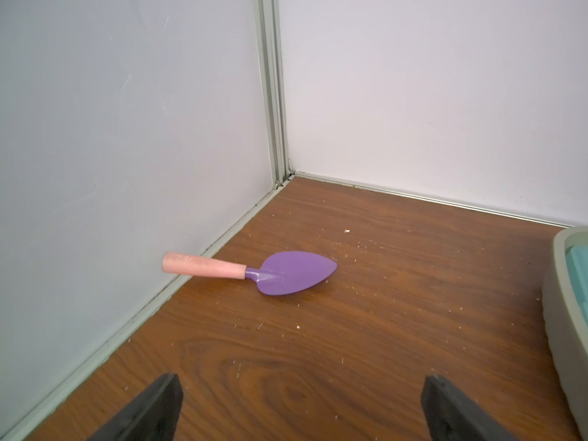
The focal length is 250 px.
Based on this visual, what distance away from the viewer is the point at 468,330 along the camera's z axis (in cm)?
25.0

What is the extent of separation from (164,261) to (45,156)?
14.0cm

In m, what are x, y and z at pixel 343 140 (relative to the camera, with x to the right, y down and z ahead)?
(0.102, -0.150, 0.506)

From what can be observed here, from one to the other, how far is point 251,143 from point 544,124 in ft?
1.52

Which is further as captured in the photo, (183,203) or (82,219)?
(183,203)

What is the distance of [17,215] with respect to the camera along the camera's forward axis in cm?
21.9

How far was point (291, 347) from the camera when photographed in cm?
24.7

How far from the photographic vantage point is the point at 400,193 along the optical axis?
0.47 m

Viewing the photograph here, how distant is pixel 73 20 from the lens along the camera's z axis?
23.3 centimetres

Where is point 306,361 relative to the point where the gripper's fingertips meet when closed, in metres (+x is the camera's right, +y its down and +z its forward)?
(0.010, 0.074, 0.142)

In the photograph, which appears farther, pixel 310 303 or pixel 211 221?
pixel 211 221

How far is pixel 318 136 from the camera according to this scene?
526mm

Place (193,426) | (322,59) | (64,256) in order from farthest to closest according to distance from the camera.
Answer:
(322,59), (64,256), (193,426)

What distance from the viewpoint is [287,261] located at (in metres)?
0.33

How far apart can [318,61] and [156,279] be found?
1.412 feet

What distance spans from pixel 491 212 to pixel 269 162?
419 mm

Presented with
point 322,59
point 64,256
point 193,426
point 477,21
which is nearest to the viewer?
point 193,426

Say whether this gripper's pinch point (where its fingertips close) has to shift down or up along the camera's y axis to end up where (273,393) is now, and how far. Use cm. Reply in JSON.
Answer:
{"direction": "down", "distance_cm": 9.0}

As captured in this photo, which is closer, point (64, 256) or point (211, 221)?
point (64, 256)

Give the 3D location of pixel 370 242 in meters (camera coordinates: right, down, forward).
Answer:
(0.114, 0.032, 0.365)

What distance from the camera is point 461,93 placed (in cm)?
38.7

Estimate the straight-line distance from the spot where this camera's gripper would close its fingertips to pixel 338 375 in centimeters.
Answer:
15.8

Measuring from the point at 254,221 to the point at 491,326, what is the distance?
34.2 cm

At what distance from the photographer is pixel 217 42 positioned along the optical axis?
0.38 metres

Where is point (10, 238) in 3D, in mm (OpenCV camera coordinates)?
(-242, 14, 217)

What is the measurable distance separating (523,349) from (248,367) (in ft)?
0.89

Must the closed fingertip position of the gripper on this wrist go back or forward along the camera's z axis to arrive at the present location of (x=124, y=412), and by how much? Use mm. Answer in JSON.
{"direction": "back", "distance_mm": 22}
